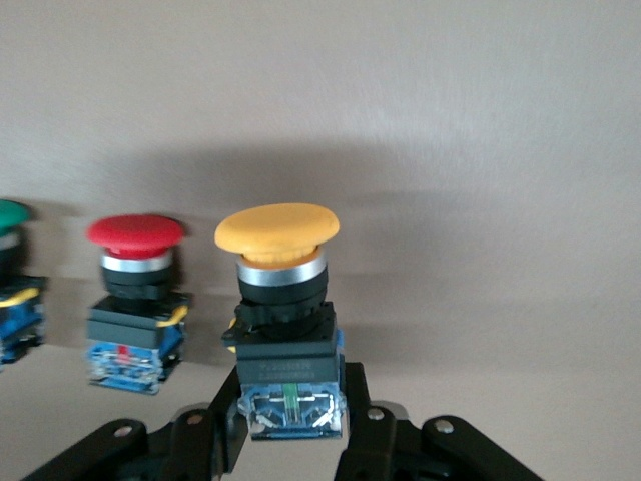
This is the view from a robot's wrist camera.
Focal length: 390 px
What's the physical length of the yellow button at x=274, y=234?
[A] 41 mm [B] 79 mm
[A] 41 mm
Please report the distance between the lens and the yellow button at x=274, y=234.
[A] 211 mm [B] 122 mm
[B] 122 mm
